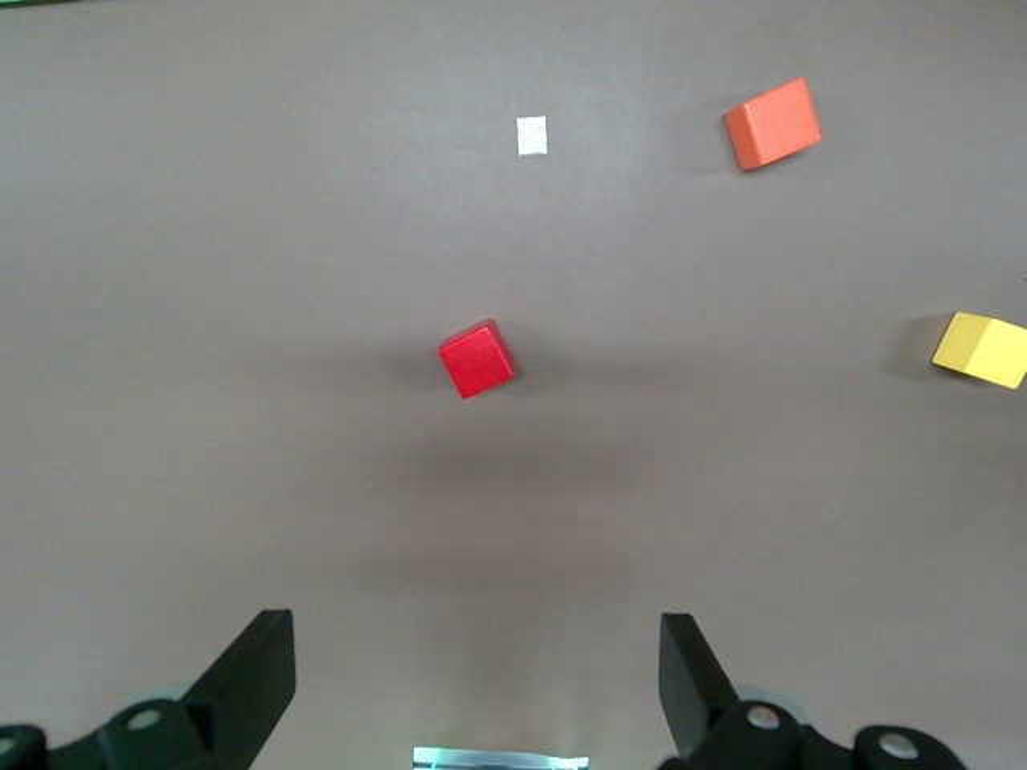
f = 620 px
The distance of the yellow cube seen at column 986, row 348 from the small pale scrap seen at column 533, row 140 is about 0.422 m.
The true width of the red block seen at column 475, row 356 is 0.053 m.
